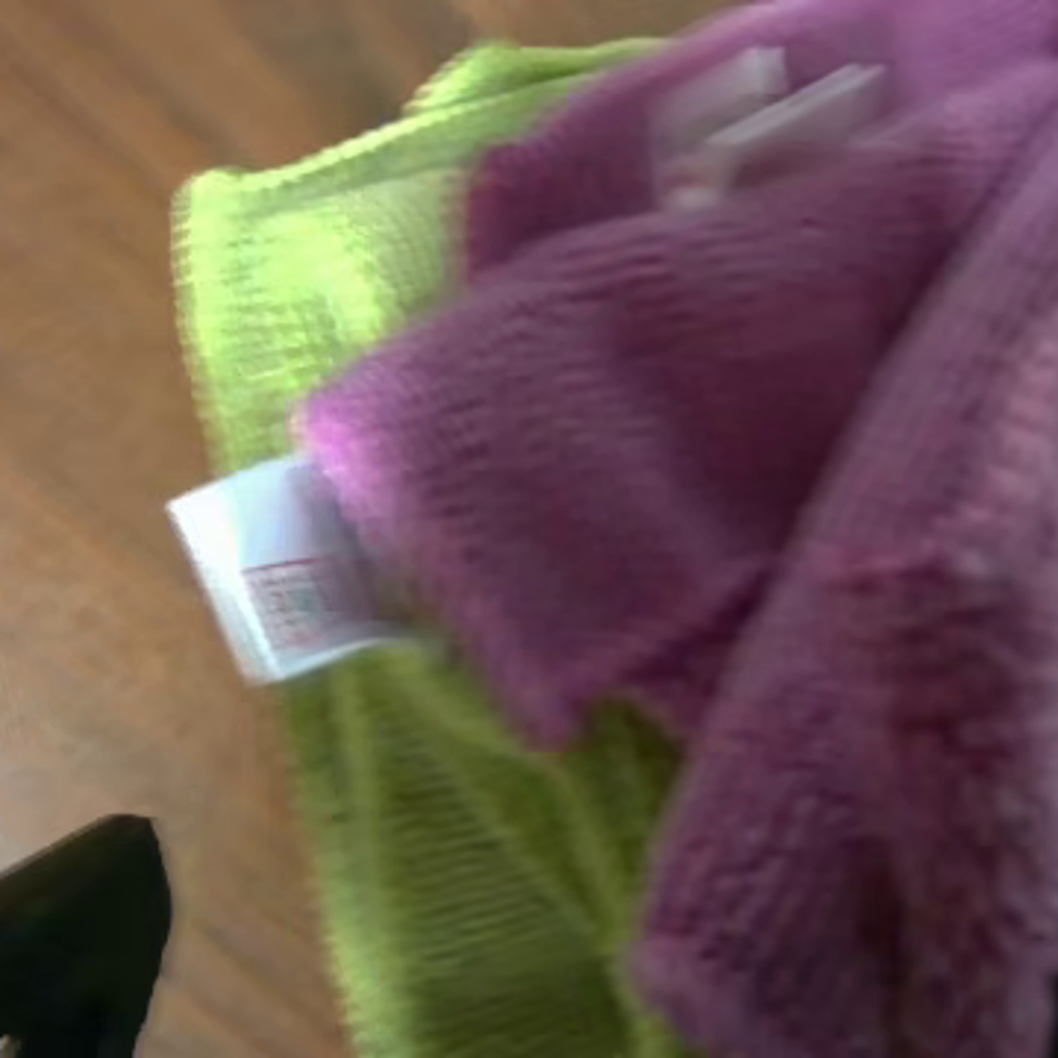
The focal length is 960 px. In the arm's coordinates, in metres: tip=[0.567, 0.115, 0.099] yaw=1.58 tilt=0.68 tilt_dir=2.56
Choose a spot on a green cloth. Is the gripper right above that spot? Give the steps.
Green cloth: pixel (480, 836)
Where the gripper would land: (451, 802)
Error right in the image ≈ 0.005 m
Error up in the image ≈ -0.005 m
Image right, in the arm's axes = (cos(yaw), sin(yaw)) = (cos(1.58), sin(1.58)) = (-0.009, 1.000)
Image up, in the arm's axes = (-sin(yaw), cos(yaw)) = (-1.000, -0.009)
Move = error right × image right + error up × image up = 0.005 × (-0.009, 1.000) + (-0.005) × (-1.000, -0.009) = (0.005, 0.005) m
New position = tip + move = (0.567, 0.115) + (0.005, 0.005) = (0.572, 0.120) m
Length of the move = √(0.005² + 0.005²) = 0.007 m
Lined up (within 0.02 m)? 0.007 < 0.02, so yes
